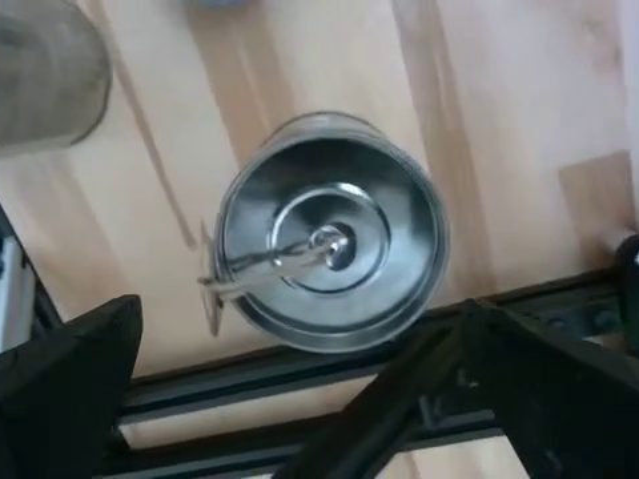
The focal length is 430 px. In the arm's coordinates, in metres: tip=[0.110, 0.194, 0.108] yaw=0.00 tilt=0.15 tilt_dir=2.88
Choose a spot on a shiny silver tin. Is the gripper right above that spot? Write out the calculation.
Shiny silver tin: pixel (328, 249)
Spot straight below the gripper: (309, 264)
Gap right in the image: about 0.006 m
Gap up in the image: about 0.005 m
Image right, in the arm's axes = (cos(yaw), sin(yaw)) = (cos(0.00), sin(0.00)) = (1.000, 0.000)
Image up, in the arm's axes = (-sin(yaw), cos(yaw)) = (0.000, 1.000)
Move = gap right * image right + gap up * image up = 0.006 * (1.000, 0.000) + 0.005 * (0.000, 1.000) = (0.006, 0.005) m
New position = tip + move = (0.110, 0.194) + (0.006, 0.005) = (0.116, 0.199) m
Distance to move = sqrt(0.006^2 + 0.005^2) = 0.008 m
Lined up (within 0.02 m)? 0.008 < 0.02, so yes
